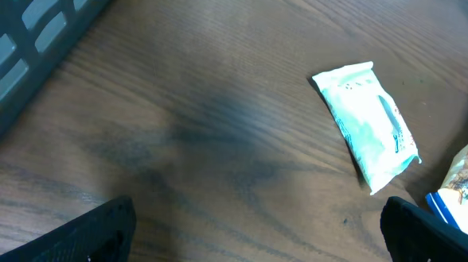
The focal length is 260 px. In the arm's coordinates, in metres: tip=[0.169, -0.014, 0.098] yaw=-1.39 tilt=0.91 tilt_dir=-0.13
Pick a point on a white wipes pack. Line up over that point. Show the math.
White wipes pack: pixel (367, 115)
Spot straight below the gripper: (201, 218)
Gap right in the picture: about 0.144 m
Gap up in the picture: about 0.094 m
Picture right, in the arm's axes = (cos(yaw), sin(yaw)) = (cos(-1.39), sin(-1.39)) = (0.180, -0.984)
Picture up, in the arm's axes = (-sin(yaw), cos(yaw)) = (0.984, 0.180)
Move = gap right * picture right + gap up * picture up = 0.144 * (0.180, -0.984) + 0.094 * (0.984, 0.180) = (0.118, -0.125) m
New position = tip + move = (0.169, -0.014) + (0.118, -0.125) = (0.287, -0.139) m
Distance to move = sqrt(0.118^2 + (-0.125)^2) = 0.172 m
Lined up already (within 0.02 m)? 0.172 >= 0.02, so no
